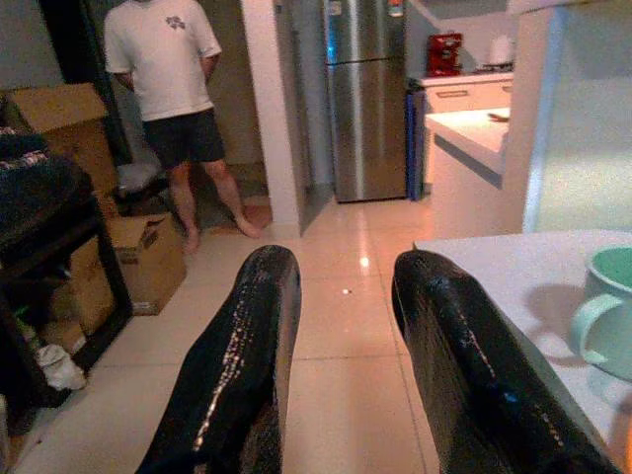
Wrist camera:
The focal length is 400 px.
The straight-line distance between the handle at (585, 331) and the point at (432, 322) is 288 millimeters.
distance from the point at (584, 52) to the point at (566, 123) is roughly 83 millimeters
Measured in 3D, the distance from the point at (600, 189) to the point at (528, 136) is 121 millimeters.
